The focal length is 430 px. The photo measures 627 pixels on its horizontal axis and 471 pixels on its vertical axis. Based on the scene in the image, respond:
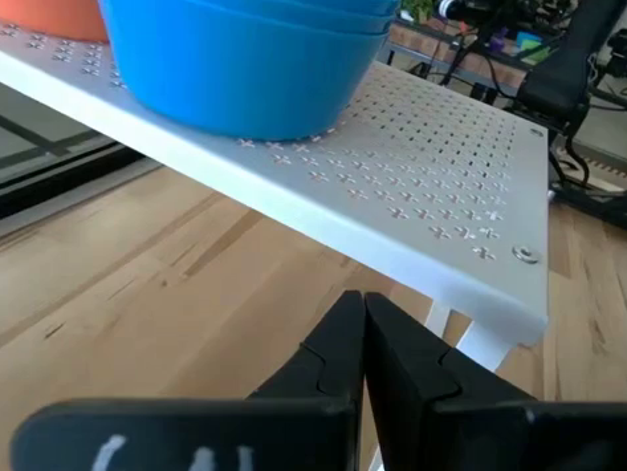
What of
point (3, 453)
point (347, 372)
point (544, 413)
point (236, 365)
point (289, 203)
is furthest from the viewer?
point (236, 365)

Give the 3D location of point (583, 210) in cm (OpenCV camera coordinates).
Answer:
(39.2, -3.7, 60.3)

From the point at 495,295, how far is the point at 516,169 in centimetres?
12.0

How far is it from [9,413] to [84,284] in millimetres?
95

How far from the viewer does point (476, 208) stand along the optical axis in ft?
0.58

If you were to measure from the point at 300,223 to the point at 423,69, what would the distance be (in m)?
1.84

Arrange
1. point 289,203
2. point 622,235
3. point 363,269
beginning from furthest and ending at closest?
1. point 622,235
2. point 363,269
3. point 289,203

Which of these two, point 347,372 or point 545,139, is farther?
point 545,139

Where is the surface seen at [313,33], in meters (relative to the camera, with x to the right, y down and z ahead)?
(0.000, -0.066, 0.142)

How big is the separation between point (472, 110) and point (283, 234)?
0.19m

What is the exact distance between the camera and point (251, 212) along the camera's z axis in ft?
1.34

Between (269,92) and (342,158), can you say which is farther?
(342,158)

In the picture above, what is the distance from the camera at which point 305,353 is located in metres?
0.07

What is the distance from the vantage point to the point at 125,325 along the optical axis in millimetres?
278

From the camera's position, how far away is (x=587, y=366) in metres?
0.35

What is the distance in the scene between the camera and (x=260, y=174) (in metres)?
0.15

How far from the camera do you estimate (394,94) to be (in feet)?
0.93

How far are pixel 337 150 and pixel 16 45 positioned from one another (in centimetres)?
15.1

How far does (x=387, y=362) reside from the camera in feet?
0.26

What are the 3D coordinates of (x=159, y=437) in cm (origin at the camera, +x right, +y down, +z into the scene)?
(-1.2, 1.6, 3.5)

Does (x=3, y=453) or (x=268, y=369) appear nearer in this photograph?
(x=3, y=453)

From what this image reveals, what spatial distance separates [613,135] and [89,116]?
13.420 ft

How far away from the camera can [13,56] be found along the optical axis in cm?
18.6
